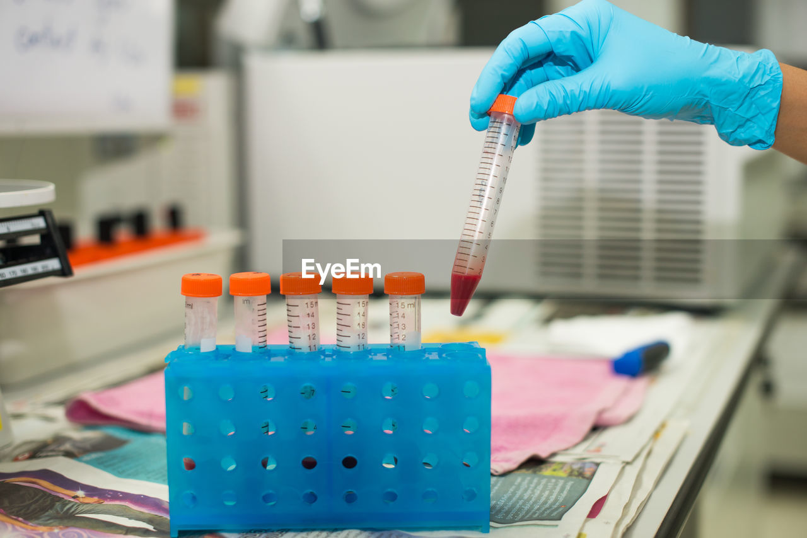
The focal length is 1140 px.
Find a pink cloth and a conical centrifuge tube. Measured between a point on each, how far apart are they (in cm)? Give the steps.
Pink cloth: at (518, 405), depth: about 76.0 cm
Conical centrifuge tube: at (483, 203), depth: about 62.6 cm
Gap across the image: about 13.1 cm
Depth gap = 76.0 - 62.6 = 13.4 cm
Total distance = sqrt(gap across the image^2 + depth gap^2) = sqrt(13.1^2 + 13.4^2) = 18.7 cm
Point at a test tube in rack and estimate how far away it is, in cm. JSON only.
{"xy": [405, 308], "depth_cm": 60.1}
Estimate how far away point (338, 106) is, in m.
1.053
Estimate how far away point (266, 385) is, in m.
0.586
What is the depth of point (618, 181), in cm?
98.6
